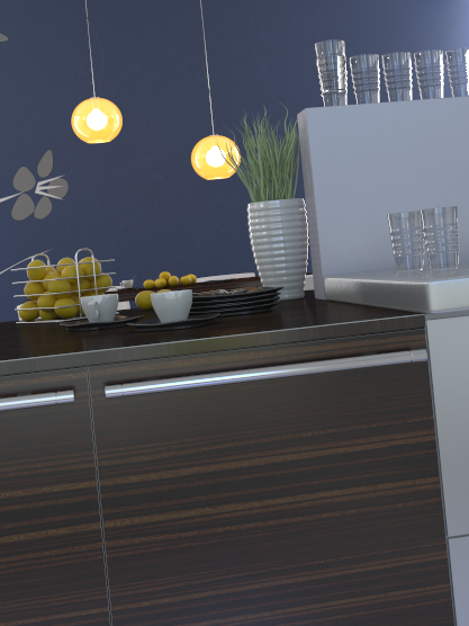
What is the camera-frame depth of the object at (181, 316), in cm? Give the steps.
Edge pixels: (129, 325), (215, 318)
Physical span parallel to the image plane ≈ 16.0 cm
Span in the image = √((215 - 129)² + (325 - 318)²) = 86 px
Focal length ≈ 1000 px
Distance from the camera = focal length · physical span / span in the image = 1000 · 16.0 / 86 = 186.0 cm
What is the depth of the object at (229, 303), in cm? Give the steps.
Edge pixels: (192, 305), (278, 301)
Physical span parallel to the image plane ≈ 18.6 cm
Span in the image = √((278 - 192)² + (305 - 301)²) = 86 px
Distance from the camera = focal length · physical span / span in the image = 1000 · 18.6 / 86 = 216.3 cm
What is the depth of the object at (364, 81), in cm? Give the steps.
Edge pixels: (363, 53), (363, 104)
Physical span parallel to the image plane ≈ 12.0 cm
Span in the image = 104 - 53 = 51 px
Distance from the camera = focal length · physical span / span in the image = 1000 · 12.0 / 51 = 235.3 cm
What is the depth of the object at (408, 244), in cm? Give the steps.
Edge pixels: (404, 212), (410, 270)
Physical span parallel to the image plane ≈ 11.9 cm
Span in the image = √((410 - 404)² + (270 - 212)²) = 58 px
Distance from the camera = focal length · physical span / span in the image = 1000 · 11.9 / 58 = 205.2 cm
